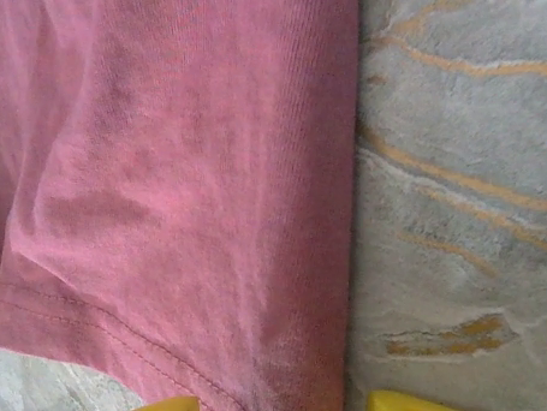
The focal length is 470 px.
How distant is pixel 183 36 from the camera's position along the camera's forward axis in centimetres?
10.2

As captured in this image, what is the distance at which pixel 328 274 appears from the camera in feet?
0.28

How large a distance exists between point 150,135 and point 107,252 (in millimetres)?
36

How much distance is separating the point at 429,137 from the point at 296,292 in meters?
0.04

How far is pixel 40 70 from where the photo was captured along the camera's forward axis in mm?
149

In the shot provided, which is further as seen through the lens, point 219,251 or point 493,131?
point 219,251

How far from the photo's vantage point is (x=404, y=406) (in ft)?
0.26

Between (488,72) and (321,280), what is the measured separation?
0.141ft

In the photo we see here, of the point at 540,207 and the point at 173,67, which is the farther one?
the point at 173,67

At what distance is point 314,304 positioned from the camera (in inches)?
3.36

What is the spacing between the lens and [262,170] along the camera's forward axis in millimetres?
87

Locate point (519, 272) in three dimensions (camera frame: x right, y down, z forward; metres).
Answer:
(0.037, 0.010, 0.069)

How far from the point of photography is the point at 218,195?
0.10 metres

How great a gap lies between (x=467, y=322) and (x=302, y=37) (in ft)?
0.18

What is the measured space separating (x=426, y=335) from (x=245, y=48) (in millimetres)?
62

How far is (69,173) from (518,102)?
0.350ft

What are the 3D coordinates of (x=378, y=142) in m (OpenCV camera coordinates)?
(0.018, -0.011, 0.082)

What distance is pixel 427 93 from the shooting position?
0.246 feet

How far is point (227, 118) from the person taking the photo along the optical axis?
0.10 metres

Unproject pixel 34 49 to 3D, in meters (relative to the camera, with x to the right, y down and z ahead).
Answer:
(-0.076, -0.049, 0.152)

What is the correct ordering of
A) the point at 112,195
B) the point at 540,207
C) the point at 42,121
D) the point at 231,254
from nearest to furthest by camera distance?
the point at 540,207 → the point at 231,254 → the point at 112,195 → the point at 42,121

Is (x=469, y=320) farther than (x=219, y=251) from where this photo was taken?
No

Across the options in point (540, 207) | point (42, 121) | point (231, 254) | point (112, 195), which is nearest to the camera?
point (540, 207)
